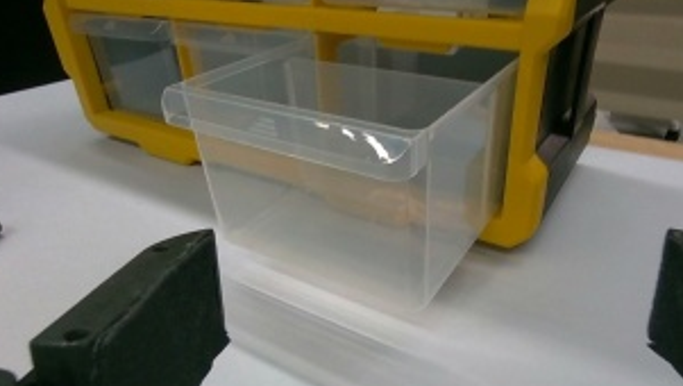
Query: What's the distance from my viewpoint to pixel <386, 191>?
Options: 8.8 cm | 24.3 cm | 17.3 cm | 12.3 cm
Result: 17.3 cm
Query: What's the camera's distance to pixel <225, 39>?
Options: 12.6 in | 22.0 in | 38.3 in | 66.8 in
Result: 12.6 in
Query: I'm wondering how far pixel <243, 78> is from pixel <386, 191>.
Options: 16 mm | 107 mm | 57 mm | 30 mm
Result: 107 mm
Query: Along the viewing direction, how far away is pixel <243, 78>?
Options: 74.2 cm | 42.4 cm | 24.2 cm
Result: 24.2 cm
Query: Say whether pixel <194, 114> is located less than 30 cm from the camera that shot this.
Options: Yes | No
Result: Yes
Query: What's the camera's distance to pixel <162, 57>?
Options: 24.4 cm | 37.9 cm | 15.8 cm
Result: 37.9 cm
